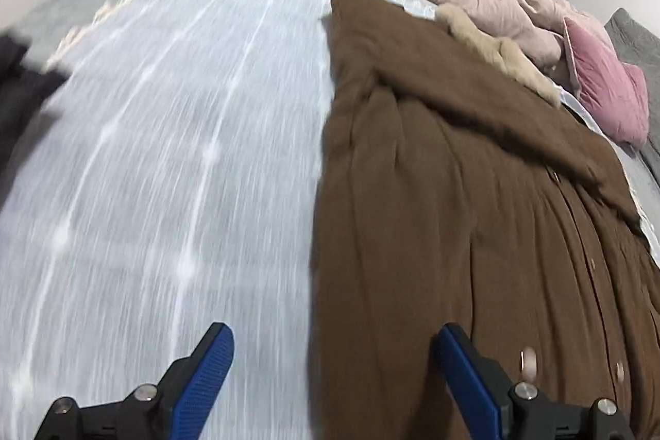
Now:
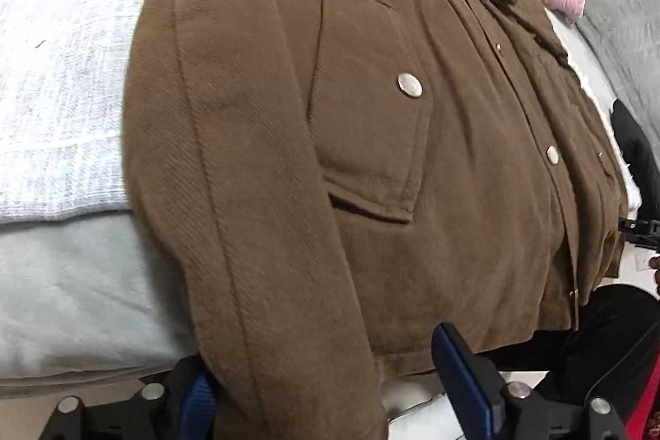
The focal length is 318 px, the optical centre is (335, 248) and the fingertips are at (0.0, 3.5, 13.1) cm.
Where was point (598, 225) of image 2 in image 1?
[646, 421]
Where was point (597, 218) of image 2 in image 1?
[646, 417]
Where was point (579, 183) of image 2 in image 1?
[637, 387]
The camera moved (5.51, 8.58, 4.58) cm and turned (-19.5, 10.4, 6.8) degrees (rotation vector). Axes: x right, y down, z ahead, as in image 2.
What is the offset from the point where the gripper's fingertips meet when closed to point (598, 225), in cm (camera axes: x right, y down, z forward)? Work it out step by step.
Same point in image 1: (646, 421)
Lens distortion: too large to triangulate
Depth by eye ≈ 21.9 cm
Right of the camera ≈ 24.5 cm
Down from the camera ≈ -2.1 cm
From the fingertips = (right, down, depth) - fingertips = (24.5, -2.1, 21.9) - (0.0, 3.5, 13.1) = (24.5, -5.6, 8.8) cm
Between the fingers? no
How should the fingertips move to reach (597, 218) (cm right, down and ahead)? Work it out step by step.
Same point in image 1: (646, 417)
Lens distortion: too large to triangulate
Depth by eye ≈ 21.9 cm
Right of the camera ≈ 24.3 cm
Down from the camera ≈ -2.8 cm
From the fingertips = (right, down, depth) - fingertips = (24.3, -2.8, 21.9) - (0.0, 3.5, 13.1) = (24.3, -6.3, 8.8) cm
Between the fingers? no
